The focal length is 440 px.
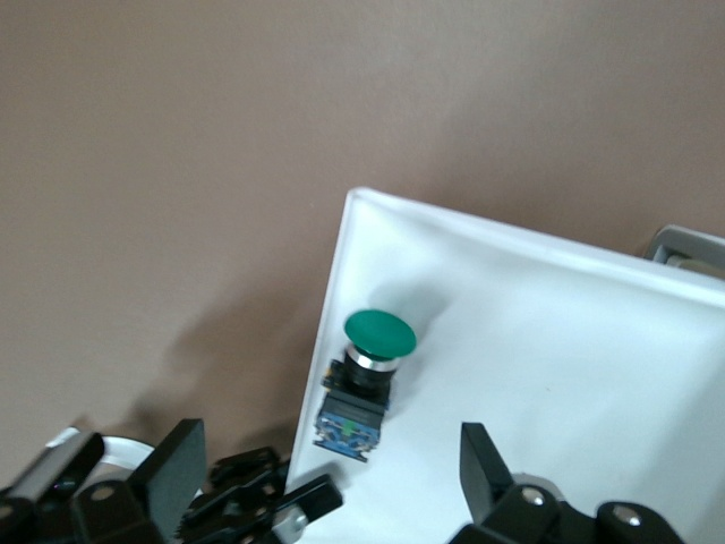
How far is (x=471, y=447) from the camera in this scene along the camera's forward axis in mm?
130

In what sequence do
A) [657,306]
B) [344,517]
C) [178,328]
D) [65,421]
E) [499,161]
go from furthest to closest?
[65,421] → [178,328] → [344,517] → [499,161] → [657,306]

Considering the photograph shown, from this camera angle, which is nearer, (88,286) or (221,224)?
(221,224)

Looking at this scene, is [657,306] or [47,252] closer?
[657,306]

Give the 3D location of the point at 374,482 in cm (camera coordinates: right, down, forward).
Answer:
(0.6, 14.2, 29.6)

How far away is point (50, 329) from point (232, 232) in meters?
0.199

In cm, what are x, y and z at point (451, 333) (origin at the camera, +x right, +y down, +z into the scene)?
(4.8, 3.4, 24.6)

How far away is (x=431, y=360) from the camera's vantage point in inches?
10.11

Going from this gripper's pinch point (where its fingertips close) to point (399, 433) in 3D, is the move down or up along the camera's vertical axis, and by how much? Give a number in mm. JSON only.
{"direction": "down", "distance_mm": 42}

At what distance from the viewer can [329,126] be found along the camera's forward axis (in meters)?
0.294

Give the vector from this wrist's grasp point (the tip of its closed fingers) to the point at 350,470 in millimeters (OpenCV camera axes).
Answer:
(1, 74, 133)

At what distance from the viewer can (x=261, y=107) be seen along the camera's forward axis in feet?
0.970

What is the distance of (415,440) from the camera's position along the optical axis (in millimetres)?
278

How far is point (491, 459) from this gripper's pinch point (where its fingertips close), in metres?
0.063

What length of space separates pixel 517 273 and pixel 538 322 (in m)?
0.032

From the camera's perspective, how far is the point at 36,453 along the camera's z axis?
0.428m

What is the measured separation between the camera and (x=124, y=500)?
105mm

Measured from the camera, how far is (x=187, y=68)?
0.965 ft

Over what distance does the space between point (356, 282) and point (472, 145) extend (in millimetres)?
125

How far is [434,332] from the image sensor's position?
0.248 m

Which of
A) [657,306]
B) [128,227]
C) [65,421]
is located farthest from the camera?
[65,421]

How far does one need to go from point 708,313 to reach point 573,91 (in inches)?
5.87

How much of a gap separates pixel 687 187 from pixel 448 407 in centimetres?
20.6

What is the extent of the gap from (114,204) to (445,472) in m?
0.307

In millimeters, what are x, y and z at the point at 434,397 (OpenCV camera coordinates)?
(42, 75, 264)

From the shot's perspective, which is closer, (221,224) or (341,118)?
(341,118)

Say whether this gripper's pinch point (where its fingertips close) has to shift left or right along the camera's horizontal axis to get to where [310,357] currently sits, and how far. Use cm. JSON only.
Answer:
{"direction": "left", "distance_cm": 3.3}
